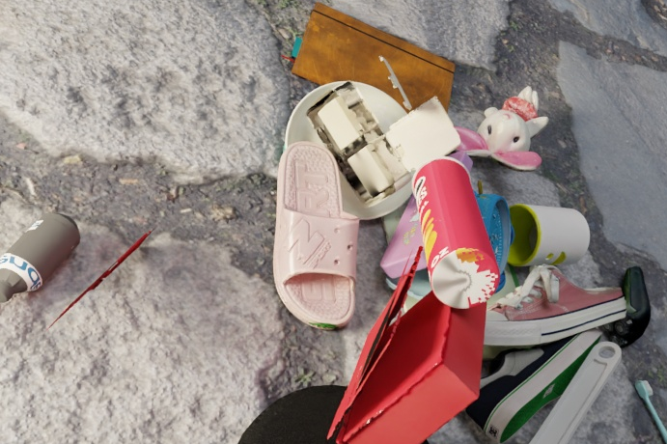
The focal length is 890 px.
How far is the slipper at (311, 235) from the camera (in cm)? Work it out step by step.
Opposite edges: (321, 145), (311, 325)
Actual span across the line of sight ≈ 21.0 cm
Apparent span = √((321 − 311)² + (325 − 145)²) = 180 px
Depth = focal length × actual span ÷ apparent span = 890 × 21.0 ÷ 180 = 103.8 cm
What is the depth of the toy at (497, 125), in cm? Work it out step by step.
Opposite edges: (457, 127), (543, 127)
Actual span across the line of sight ≈ 12.9 cm
Apparent span = 543 − 457 = 86 px
Depth = focal length × actual span ÷ apparent span = 890 × 12.9 ÷ 86 = 133.5 cm
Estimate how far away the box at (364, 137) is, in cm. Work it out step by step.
Opposite edges: (340, 166), (436, 97)
Actual span across the line of sight ≈ 13.9 cm
Apparent span = √((436 − 340)² + (166 − 97)²) = 118 px
Depth = focal length × actual span ÷ apparent span = 890 × 13.9 ÷ 118 = 104.8 cm
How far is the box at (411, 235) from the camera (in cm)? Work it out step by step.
Opposite edges: (463, 148), (411, 293)
Actual span across the line of sight ≈ 19.7 cm
Apparent span = √((463 − 411)² + (293 − 148)²) = 154 px
Depth = focal length × actual span ÷ apparent span = 890 × 19.7 ÷ 154 = 113.9 cm
